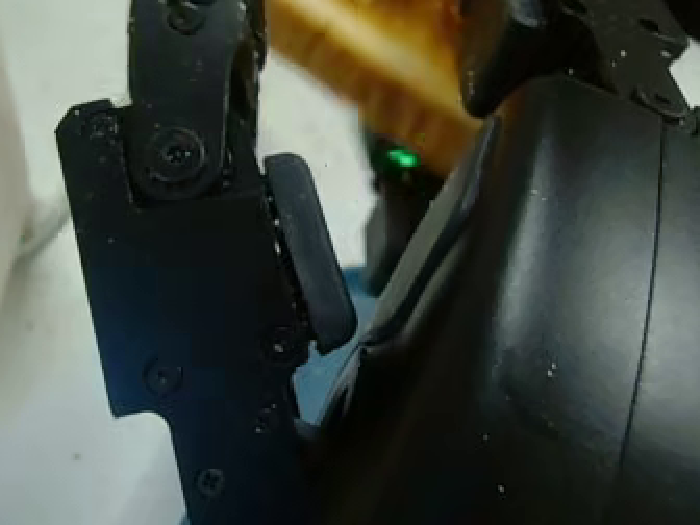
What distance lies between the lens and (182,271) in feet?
0.24

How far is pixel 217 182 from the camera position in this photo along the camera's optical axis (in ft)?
0.25

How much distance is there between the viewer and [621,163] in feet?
0.25

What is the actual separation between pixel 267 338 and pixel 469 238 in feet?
0.09

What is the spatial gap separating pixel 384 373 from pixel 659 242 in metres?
0.03

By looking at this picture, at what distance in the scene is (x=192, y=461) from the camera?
2.86 inches

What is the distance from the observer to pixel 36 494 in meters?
0.18

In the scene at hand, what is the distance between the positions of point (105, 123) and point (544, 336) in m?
0.06

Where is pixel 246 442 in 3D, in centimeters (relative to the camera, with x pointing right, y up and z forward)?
(-1.2, -2.1, 7.3)

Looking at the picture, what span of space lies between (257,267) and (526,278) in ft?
0.10

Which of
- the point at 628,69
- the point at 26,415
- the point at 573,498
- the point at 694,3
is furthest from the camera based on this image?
the point at 694,3

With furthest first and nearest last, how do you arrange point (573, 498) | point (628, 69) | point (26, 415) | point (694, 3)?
point (694, 3), point (26, 415), point (628, 69), point (573, 498)

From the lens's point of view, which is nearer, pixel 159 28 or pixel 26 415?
pixel 159 28

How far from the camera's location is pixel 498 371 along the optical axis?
0.06 metres

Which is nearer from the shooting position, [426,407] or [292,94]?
[426,407]

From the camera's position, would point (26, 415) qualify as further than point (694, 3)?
No

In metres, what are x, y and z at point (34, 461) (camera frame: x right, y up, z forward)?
(-0.092, -0.058, 0.184)

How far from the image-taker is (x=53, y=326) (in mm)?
204

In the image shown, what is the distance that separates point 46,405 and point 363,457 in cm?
15.9

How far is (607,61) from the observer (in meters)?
0.09

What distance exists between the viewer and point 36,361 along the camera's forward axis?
0.645 feet

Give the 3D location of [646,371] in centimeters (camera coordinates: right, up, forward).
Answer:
(2.9, -1.1, 6.3)
